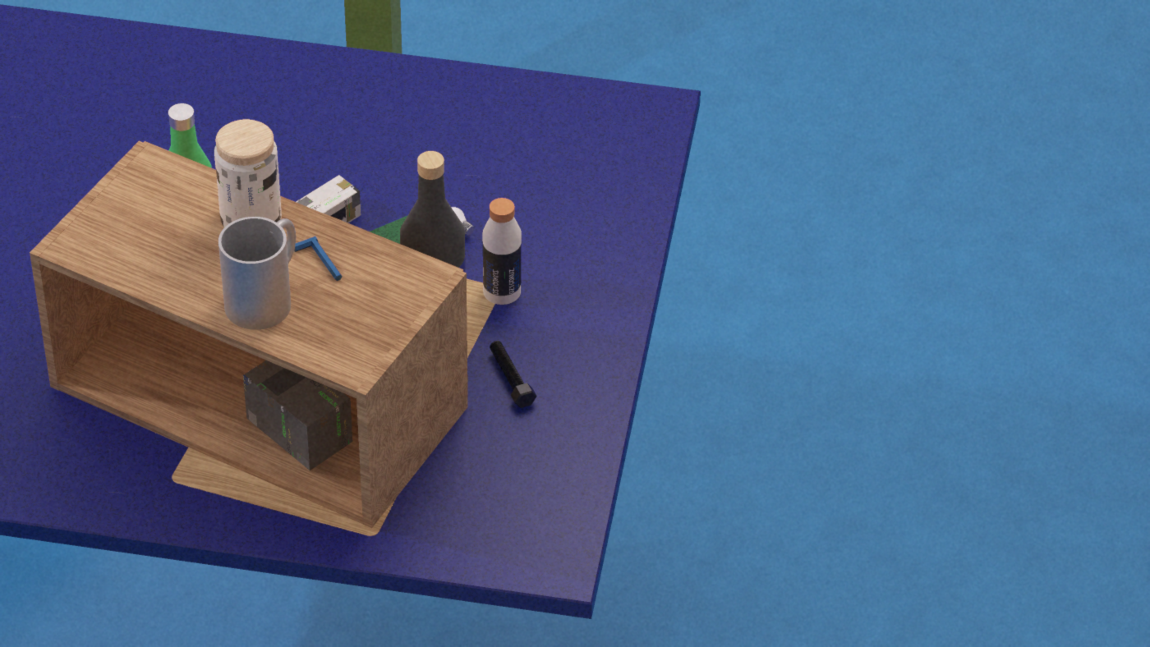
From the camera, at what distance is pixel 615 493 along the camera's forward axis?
3535 millimetres

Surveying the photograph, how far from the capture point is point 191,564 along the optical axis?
15.235ft

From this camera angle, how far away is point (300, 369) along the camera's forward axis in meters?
3.36

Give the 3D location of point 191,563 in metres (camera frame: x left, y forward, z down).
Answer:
(0.584, 4.645, 0.366)

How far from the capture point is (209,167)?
12.126 ft

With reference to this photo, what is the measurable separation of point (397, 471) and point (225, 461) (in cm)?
21.1

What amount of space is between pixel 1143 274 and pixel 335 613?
4.962 ft

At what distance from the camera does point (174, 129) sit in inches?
143.24

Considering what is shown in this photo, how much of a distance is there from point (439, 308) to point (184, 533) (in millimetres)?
393

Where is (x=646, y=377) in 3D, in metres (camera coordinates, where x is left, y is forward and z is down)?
(-0.116, 4.935, 0.087)

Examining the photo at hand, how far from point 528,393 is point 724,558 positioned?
1.13 m

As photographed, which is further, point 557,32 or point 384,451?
point 557,32

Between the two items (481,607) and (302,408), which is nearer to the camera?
(302,408)

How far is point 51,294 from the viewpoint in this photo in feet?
11.58

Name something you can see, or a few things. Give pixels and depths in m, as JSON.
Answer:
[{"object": "jar", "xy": [247, 172], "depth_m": 3.418}, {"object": "hex key", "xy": [320, 254], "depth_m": 3.469}]

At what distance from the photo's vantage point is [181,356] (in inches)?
143.90

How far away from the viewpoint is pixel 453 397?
3567 millimetres

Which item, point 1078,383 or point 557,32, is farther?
point 557,32
